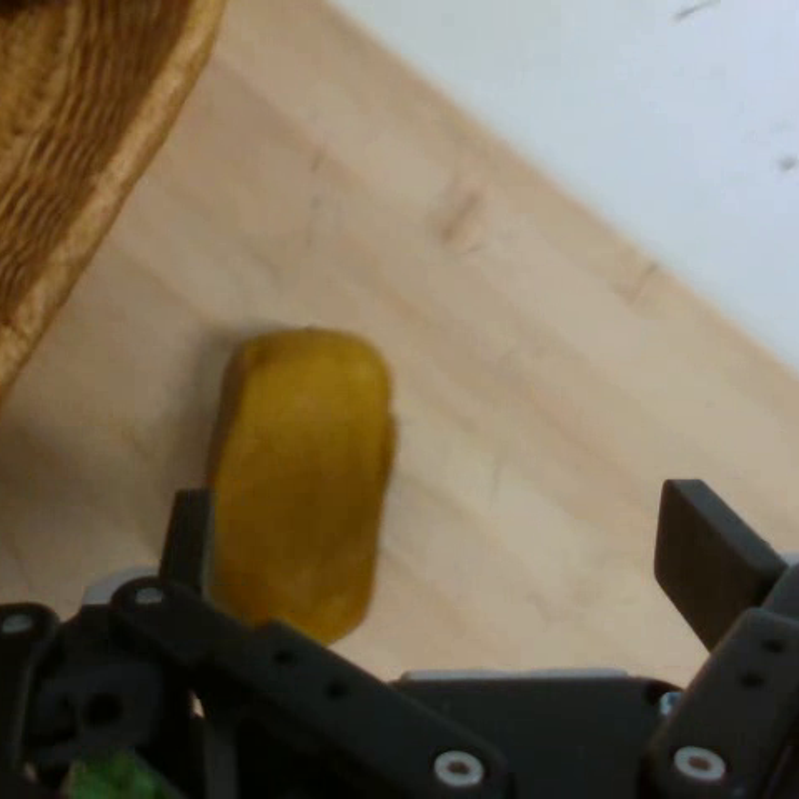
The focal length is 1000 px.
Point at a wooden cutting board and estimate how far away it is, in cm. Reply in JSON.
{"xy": [318, 192], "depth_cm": 34.6}
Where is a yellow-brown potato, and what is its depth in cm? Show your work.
Pixel: (303, 448)
Endpoints: (209, 468), (384, 494)
Span in the image = √((384 − 209)² + (494 − 468)²) = 177 px
Real span ≈ 4.9 cm
Distance = focal length × real span ÷ span in the image = 1000 × 4.9 ÷ 177 = 27.7 cm
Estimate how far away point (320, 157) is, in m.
0.349
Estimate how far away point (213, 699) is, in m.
0.120
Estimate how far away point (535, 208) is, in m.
0.358
